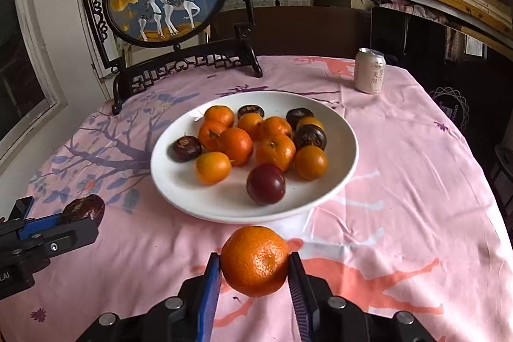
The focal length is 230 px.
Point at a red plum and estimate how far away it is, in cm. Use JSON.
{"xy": [266, 184], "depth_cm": 21.4}
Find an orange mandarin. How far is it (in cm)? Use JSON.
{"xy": [255, 261], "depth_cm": 11.3}
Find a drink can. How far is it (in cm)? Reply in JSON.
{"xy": [370, 70], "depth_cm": 37.0}
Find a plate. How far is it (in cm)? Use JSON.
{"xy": [177, 188], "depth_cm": 25.4}
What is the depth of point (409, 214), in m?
0.214
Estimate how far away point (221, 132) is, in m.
0.265
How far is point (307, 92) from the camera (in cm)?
41.0
